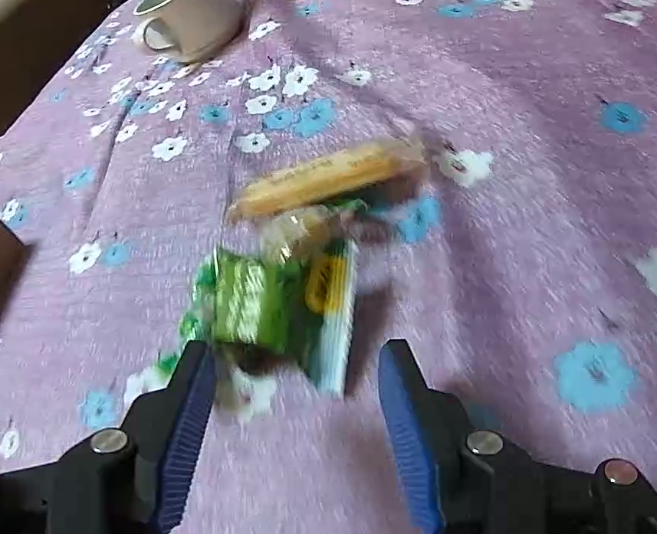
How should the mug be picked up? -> Grip it gently by the handle or around its body, keeping it upright in case it holds liquid.
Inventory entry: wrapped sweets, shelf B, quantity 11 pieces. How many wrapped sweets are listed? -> The entry lists 11 pieces.
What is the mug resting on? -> The mug is resting on the flowered cloth.
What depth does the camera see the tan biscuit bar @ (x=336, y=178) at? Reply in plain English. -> Somewhere near 7.5 inches.
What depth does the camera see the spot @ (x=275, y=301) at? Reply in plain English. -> Depth: 5.9 inches.
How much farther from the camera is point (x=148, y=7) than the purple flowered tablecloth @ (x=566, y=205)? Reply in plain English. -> Something like 7.3 inches.
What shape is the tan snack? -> It is long and narrow, like a stick.
